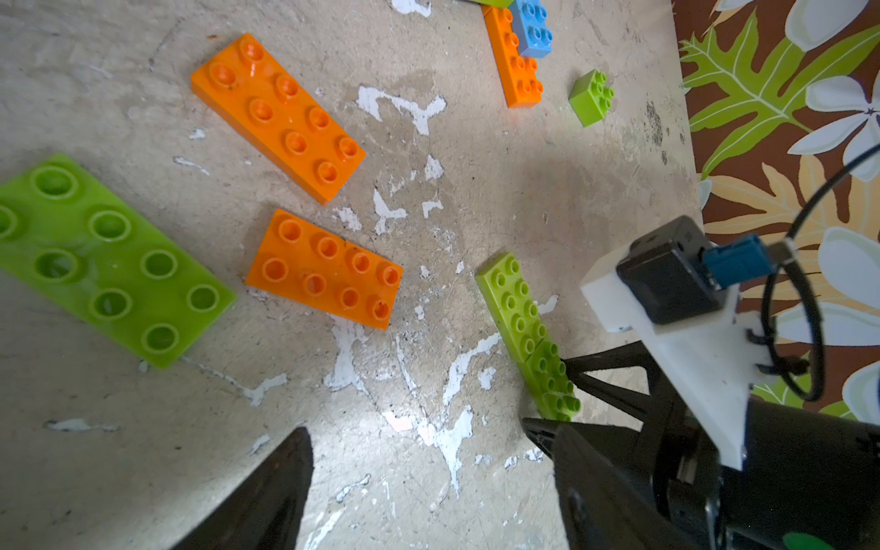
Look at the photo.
In a coordinate system for this image where y increases upward, would the orange brick located at (x=245, y=86) get a higher y value than the lime brick located at (x=80, y=247)?
a) yes b) no
Answer: a) yes
Printing this photo line by line beginning at the top, would the orange brick located at (x=245, y=86) start printing later than the lime brick located at (x=80, y=247)?
a) no b) yes
Answer: a) no
